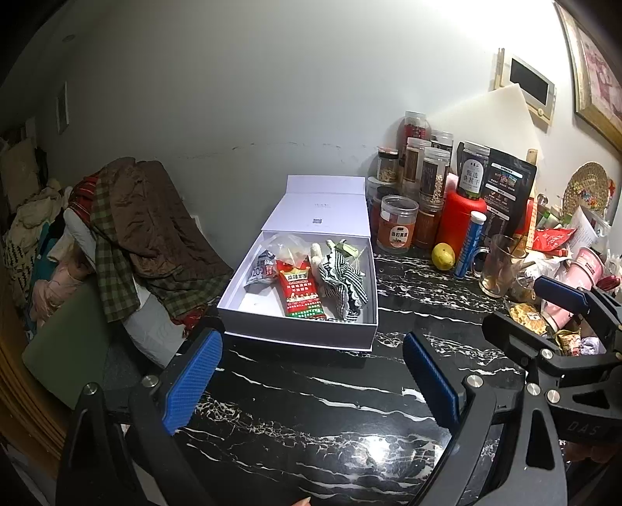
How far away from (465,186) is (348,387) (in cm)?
43.4

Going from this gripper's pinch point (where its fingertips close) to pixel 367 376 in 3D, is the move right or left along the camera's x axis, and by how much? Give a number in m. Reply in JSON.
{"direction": "right", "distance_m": 0.076}

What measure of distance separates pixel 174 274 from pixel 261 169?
0.479 metres

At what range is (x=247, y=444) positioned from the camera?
21.0cm

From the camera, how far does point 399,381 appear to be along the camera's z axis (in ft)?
0.904

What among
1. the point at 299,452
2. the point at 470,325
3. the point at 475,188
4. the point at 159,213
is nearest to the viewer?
the point at 299,452

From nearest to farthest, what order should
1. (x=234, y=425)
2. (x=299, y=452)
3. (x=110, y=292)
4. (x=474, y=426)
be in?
(x=474, y=426), (x=299, y=452), (x=234, y=425), (x=110, y=292)

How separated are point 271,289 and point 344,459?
0.302 metres

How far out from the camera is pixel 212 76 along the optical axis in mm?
559

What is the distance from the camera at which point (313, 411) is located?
24.9 cm

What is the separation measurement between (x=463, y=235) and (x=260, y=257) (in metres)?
0.410

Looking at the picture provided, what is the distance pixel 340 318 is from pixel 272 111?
2.026 feet

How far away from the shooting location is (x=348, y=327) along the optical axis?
11.54 inches

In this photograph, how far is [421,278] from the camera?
1.459ft

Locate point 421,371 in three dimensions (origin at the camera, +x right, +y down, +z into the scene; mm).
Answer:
(48, 47, 88)

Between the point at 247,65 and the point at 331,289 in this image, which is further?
the point at 247,65

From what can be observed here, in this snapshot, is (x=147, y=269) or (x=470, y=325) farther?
(x=147, y=269)

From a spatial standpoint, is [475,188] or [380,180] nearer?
[475,188]

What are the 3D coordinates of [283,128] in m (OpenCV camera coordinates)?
(-0.081, -0.405, 0.634)

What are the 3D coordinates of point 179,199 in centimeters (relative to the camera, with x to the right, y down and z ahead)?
(-51.5, -25.2, 81.7)

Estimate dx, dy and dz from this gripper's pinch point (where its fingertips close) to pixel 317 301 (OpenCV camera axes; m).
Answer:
(0.011, 0.024, 0.241)

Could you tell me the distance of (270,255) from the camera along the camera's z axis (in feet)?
1.375

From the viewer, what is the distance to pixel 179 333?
657 mm

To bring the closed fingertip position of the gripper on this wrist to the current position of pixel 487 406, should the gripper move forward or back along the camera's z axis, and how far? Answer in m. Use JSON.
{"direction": "back", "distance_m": 0.079}

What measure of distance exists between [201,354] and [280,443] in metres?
0.207

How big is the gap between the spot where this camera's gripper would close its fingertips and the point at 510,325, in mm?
114

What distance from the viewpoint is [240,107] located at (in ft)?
2.024
